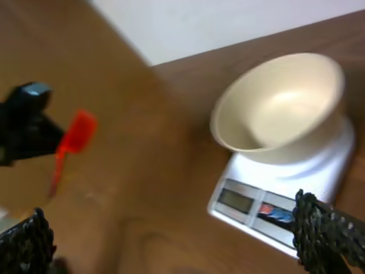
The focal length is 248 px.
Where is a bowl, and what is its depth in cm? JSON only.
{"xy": [276, 103], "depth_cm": 39.0}
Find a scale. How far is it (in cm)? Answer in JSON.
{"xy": [249, 206], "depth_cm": 34.6}
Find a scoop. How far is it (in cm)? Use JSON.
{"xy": [74, 137], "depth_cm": 32.5}
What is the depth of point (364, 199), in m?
0.28
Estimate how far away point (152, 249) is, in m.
0.44
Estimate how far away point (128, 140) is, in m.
0.79
